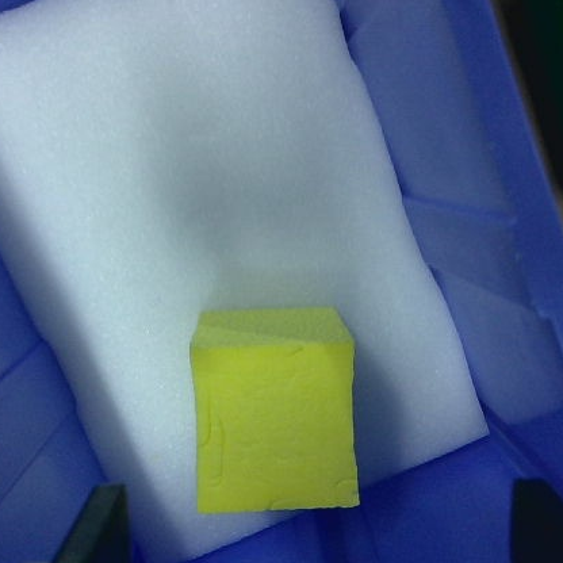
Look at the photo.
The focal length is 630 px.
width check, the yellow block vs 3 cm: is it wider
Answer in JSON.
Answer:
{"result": true}
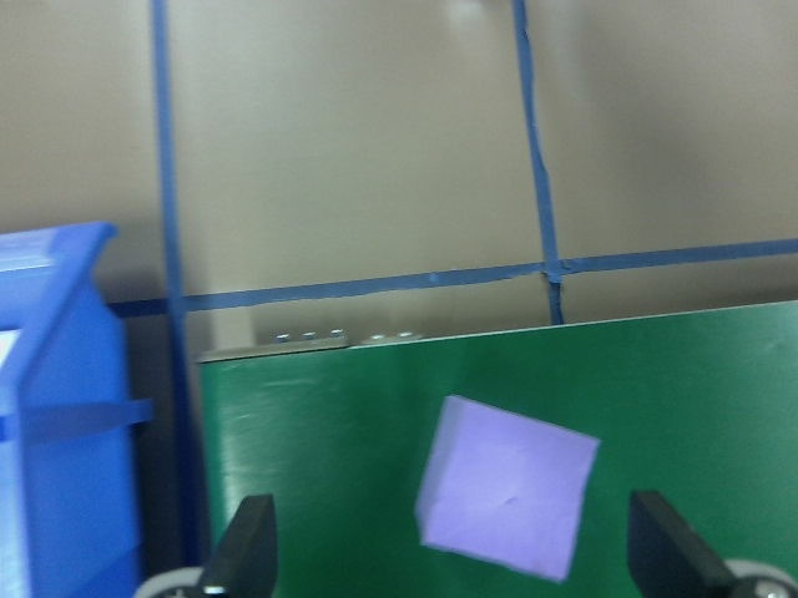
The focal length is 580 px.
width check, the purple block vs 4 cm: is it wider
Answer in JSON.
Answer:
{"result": true}
